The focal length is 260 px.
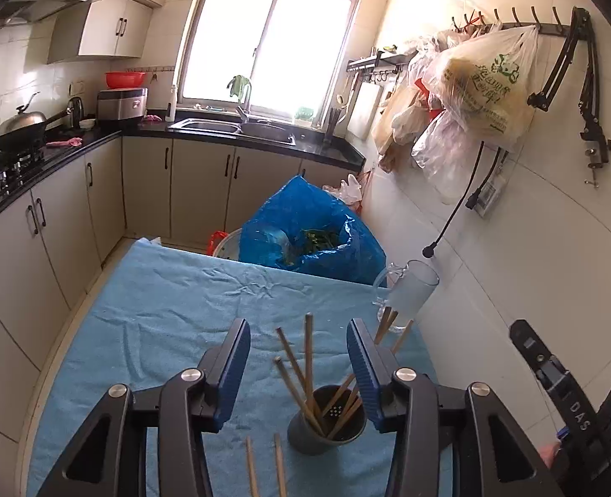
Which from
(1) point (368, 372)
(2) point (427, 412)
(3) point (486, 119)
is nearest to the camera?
(2) point (427, 412)

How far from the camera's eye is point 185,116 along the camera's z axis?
61.46 inches

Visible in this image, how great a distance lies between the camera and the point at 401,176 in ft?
3.178

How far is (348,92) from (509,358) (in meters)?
1.730

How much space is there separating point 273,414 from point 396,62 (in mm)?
1394

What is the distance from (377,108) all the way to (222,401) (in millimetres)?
1532

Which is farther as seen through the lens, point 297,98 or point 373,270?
point 297,98

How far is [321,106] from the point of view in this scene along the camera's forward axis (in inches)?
68.61

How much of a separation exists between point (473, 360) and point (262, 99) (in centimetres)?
196.4

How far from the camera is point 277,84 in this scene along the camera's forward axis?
1630 millimetres

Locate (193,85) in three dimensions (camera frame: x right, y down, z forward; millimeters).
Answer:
(-845, -1256, 1555)

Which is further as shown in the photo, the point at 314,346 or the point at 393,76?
the point at 393,76

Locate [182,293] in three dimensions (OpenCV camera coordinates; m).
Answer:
(-0.241, 0.087, 0.460)

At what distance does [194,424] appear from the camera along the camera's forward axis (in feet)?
0.193

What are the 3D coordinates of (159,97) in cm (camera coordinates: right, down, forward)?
(-106.8, -113.2, 145.3)

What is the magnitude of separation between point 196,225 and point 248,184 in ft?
1.445

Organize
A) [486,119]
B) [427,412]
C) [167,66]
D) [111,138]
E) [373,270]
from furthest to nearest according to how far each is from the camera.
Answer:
1. [167,66]
2. [111,138]
3. [373,270]
4. [486,119]
5. [427,412]

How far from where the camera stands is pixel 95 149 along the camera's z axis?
914 mm

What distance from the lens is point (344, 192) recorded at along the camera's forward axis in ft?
4.061

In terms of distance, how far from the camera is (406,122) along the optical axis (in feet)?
2.597

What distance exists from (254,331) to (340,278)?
31.8 centimetres

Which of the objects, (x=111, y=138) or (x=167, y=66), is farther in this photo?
(x=167, y=66)

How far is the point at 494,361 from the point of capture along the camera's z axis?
41.8 centimetres
